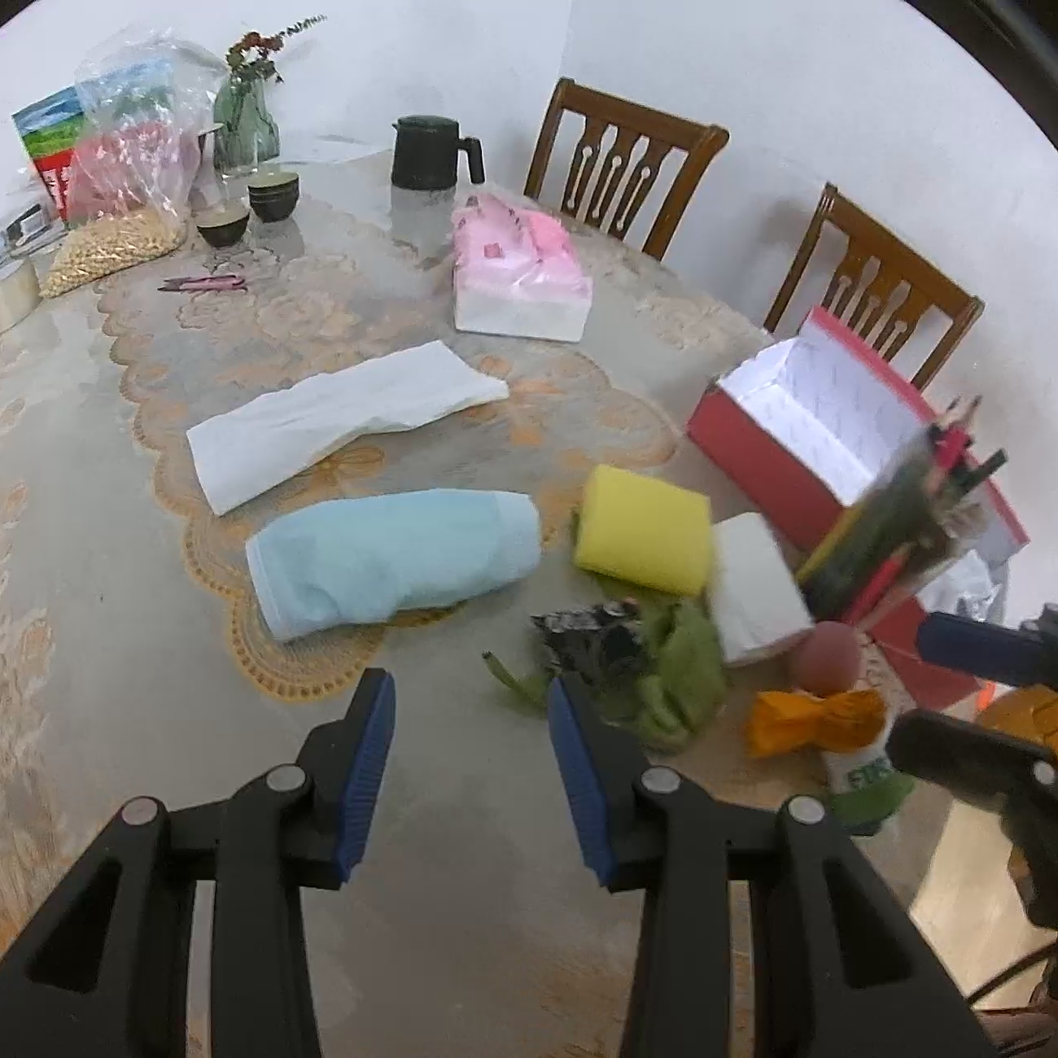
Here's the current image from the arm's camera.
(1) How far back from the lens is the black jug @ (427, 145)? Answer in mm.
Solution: approx. 487 mm
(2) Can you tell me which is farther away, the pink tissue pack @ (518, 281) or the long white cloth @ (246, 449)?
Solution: the pink tissue pack
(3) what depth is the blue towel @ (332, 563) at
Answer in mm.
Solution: approx. 207 mm
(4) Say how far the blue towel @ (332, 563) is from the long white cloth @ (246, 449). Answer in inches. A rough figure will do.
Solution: approx. 4 in
